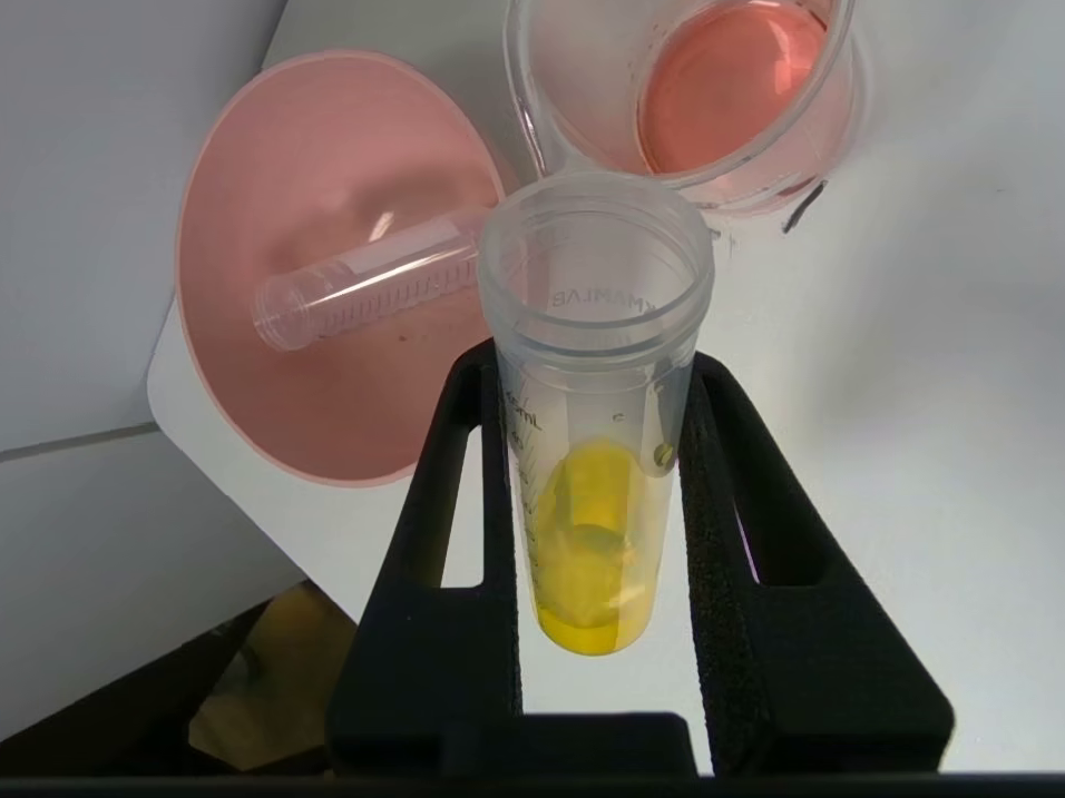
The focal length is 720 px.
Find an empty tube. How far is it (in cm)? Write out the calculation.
Pixel: (365, 296)
Opposite edges: (364, 246), (390, 316)
Size in pixels = √((390 − 364)² + (316 − 246)²) = 75 px
True size ≈ 3.1 cm
Distance = focal length × true size / size in pixels = 720 × 3.1 / 75 = 29.8 cm
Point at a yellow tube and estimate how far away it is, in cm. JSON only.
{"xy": [594, 407], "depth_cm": 10.8}
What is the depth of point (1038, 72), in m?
0.218
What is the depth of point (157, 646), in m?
0.737
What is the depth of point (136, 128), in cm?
31.1
